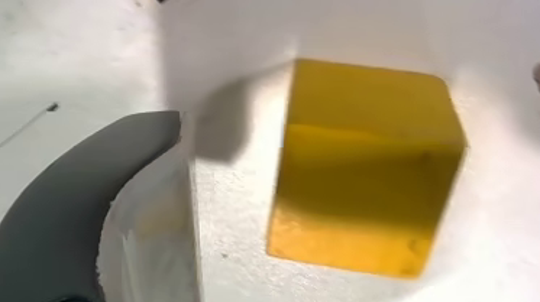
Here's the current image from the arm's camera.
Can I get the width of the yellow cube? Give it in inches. 1.5 inches
